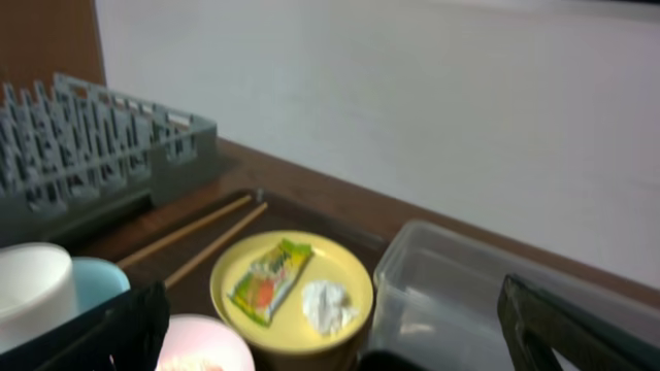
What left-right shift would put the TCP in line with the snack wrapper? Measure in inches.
3.0 inches left.
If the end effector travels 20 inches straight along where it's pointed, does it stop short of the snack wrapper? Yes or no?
No.
